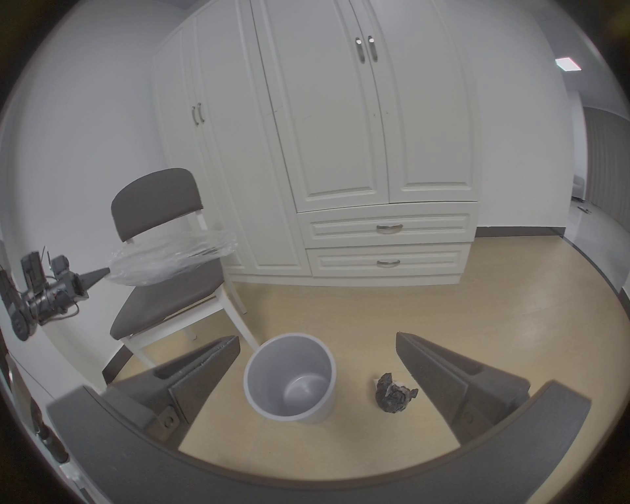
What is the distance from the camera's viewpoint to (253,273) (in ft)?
3.436

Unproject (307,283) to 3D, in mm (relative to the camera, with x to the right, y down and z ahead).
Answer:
(-47, 180, 985)

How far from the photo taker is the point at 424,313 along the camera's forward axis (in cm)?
65.0

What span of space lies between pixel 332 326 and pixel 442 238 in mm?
609

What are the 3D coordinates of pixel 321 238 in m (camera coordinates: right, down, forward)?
(0.028, -0.065, 0.783)

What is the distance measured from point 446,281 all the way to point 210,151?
1357mm

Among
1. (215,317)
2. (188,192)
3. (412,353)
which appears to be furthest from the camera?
(215,317)

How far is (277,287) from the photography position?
40.92 inches

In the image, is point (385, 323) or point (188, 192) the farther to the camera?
point (385, 323)

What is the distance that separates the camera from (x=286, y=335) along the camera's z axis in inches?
17.32

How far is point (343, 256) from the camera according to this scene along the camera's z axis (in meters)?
0.811

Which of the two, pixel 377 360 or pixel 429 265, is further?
pixel 429 265

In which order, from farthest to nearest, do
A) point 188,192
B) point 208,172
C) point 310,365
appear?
point 208,172, point 188,192, point 310,365

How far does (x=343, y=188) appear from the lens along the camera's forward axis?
649 mm

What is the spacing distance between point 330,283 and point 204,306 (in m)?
0.666

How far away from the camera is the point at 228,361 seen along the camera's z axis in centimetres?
7.6

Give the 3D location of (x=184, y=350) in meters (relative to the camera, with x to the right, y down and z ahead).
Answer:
(-0.687, 0.514, 0.672)

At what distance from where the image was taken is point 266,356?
0.425 m

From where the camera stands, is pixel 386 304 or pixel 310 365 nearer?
pixel 310 365

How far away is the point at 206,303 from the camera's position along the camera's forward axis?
401 millimetres

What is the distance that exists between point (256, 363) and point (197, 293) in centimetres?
24.1

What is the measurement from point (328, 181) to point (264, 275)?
0.681 metres

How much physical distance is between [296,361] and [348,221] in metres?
0.563
